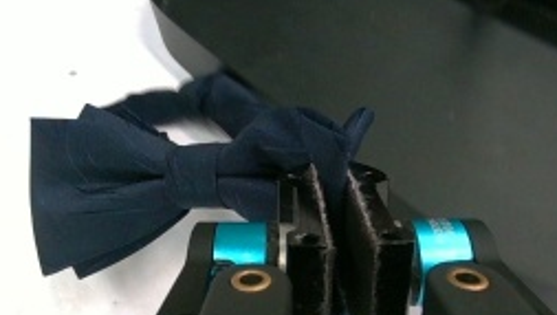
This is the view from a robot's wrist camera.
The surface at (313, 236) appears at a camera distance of 0.080 metres.
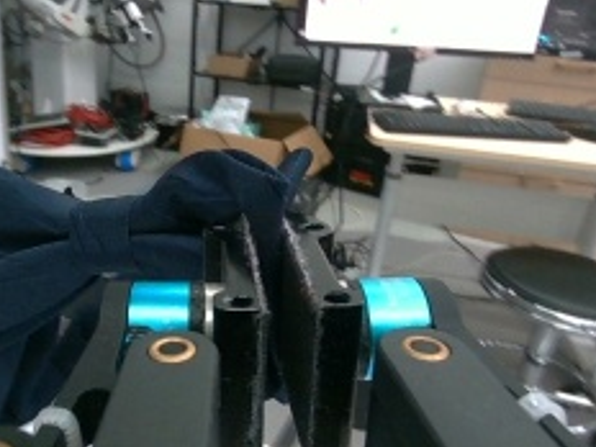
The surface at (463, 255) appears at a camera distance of 2.376 metres.
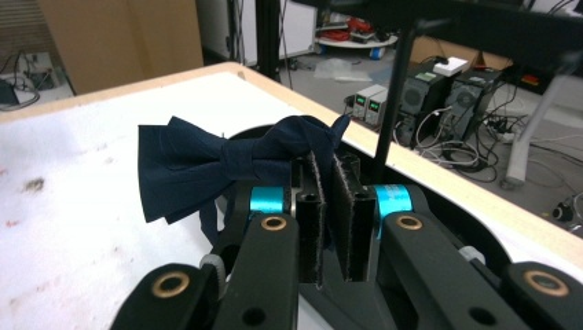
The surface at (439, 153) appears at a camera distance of 1.558 metres.
